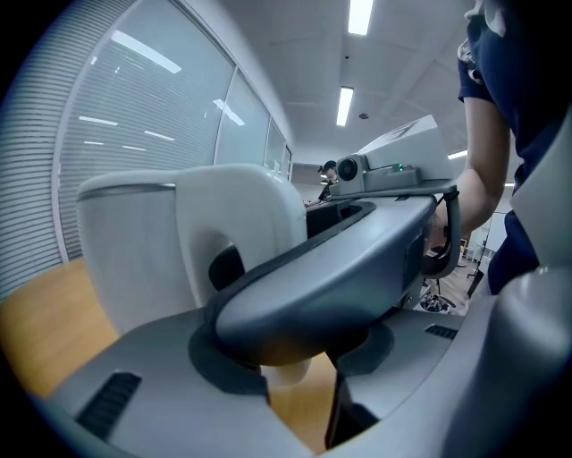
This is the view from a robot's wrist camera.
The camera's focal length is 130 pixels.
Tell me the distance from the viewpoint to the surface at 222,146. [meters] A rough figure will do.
1.1 m
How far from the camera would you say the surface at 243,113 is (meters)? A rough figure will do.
1.2 m
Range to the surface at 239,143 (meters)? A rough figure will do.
1.3 m
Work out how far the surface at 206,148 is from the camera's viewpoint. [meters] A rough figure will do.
0.9 m
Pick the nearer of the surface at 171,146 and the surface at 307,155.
the surface at 171,146
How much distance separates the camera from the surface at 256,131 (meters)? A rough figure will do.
1.6 m
